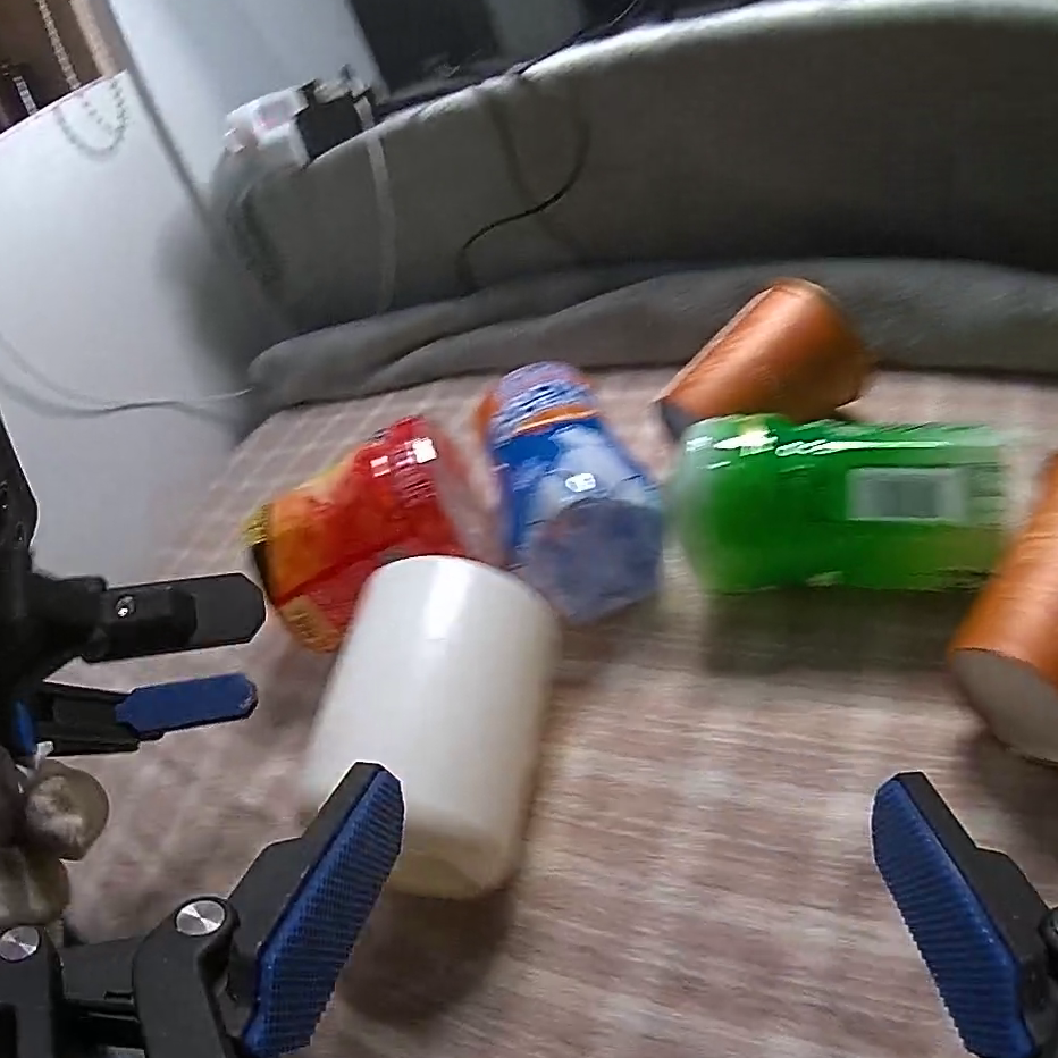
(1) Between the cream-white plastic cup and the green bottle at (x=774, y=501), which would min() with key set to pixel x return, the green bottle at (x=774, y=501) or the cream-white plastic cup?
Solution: The cream-white plastic cup.
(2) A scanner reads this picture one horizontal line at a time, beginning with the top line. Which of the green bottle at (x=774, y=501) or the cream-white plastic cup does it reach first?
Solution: The green bottle.
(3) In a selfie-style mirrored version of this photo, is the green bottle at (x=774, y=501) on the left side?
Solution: Yes.
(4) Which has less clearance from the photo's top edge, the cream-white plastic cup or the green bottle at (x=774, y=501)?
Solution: The green bottle.
